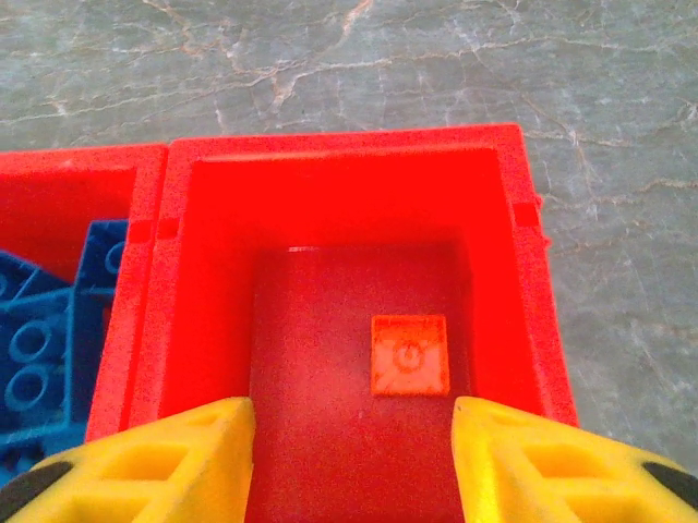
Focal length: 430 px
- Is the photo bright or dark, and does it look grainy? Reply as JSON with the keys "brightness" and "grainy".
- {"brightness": "bright", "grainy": true}
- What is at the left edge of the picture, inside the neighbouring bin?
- Blue toy bricks
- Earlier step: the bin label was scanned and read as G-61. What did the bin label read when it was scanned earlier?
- The bin label read G-61.
- From the camera's point of view, which is nearer: the point at 80,251 or the point at 11,288? Use a full sentence.
- Comparing how far the point at 80,251 and the point at 11,288 are from the camera, the nearer is the point at 11,288.
- distance camera the small orange brick at pixel 409,353
Use a full sentence.
- The distance from the camera to the small orange brick at pixel 409,353 is 18.1 centimeters.
- What's the z-distance of the point at 380,43 from the camera? Use a full sentence.
- The camera sees the point at 380,43 at a depth of 26.4 centimeters.
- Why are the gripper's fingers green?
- They aren't green; they're yellow.
